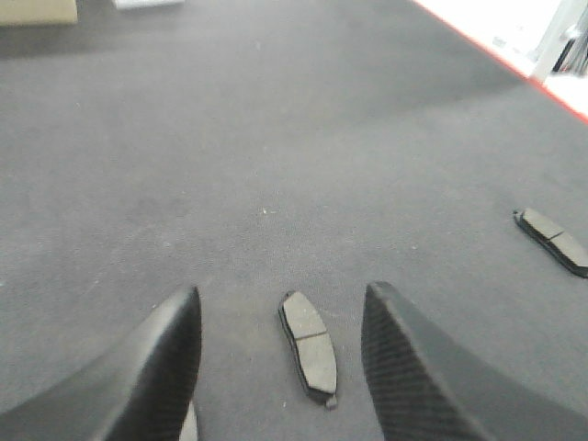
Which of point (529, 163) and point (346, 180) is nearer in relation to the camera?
point (346, 180)

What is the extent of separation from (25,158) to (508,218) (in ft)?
2.004

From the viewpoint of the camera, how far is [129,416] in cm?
7.0

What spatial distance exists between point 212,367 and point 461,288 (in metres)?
0.278

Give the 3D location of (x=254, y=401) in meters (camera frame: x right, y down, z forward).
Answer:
(-0.022, 0.171, 0.387)

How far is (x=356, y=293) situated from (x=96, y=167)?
0.349 metres

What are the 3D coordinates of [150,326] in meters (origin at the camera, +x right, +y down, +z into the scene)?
(-0.029, 0.028, 0.100)

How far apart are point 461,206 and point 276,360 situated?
328mm

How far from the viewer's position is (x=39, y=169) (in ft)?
1.815

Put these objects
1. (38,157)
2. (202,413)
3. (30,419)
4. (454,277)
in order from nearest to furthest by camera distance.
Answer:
(30,419) < (202,413) < (454,277) < (38,157)

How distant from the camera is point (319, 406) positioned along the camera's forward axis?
1.279 feet

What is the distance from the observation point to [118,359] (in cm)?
8.6

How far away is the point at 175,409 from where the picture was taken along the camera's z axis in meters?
0.098

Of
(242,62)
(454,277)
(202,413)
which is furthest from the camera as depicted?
(242,62)

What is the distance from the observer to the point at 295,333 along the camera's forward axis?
1.387 feet

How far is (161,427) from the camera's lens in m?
0.088

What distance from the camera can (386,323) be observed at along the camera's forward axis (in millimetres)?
106

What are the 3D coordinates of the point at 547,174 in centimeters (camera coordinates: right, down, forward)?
(38.6, -3.9, 66.1)

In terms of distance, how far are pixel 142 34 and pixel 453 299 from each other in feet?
2.241

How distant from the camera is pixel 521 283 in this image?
0.510 meters

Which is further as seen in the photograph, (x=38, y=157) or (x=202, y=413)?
(x=38, y=157)

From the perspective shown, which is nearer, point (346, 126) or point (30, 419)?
point (30, 419)

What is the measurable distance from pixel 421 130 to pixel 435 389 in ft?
2.222
